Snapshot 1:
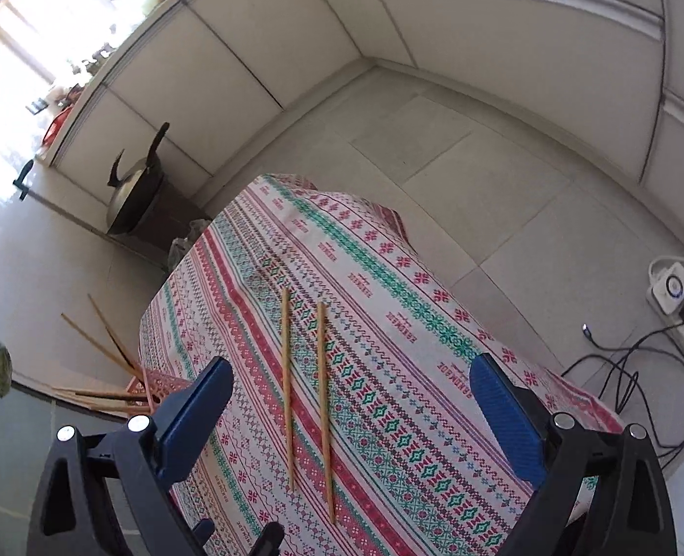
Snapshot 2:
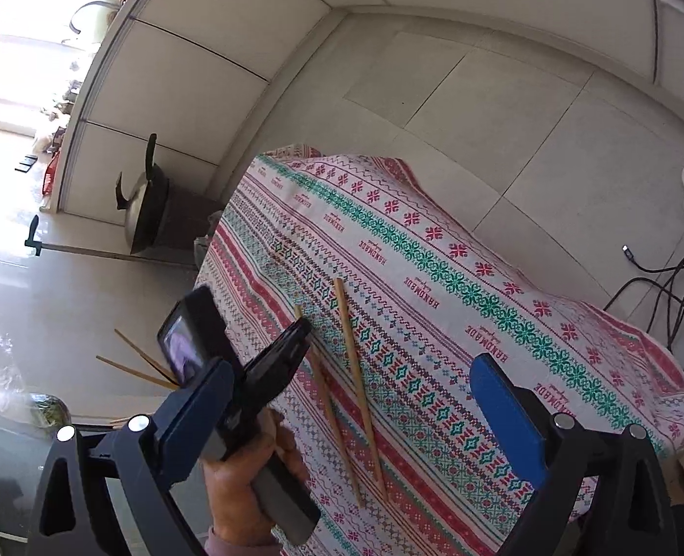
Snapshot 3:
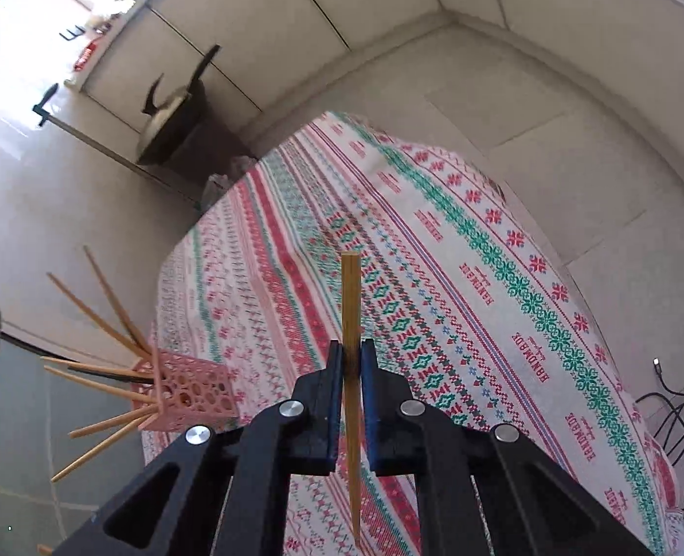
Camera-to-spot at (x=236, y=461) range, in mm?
68 millimetres
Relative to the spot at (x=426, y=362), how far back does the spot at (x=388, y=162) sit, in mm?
95 millimetres
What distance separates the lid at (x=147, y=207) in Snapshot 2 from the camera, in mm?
802 millimetres
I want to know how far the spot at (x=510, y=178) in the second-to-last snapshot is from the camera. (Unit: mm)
451 millimetres
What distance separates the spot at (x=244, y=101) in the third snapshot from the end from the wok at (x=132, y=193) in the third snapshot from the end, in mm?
547 millimetres
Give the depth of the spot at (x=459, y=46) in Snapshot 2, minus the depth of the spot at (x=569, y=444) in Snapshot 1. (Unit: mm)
487 millimetres
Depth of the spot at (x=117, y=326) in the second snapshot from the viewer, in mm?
741 millimetres
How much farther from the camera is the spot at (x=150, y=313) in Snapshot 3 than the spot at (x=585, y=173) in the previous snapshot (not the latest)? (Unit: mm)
347 millimetres
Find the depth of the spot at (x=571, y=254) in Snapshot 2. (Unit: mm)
367 millimetres
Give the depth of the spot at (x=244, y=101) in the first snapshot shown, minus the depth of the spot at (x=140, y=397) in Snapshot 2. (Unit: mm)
431 millimetres
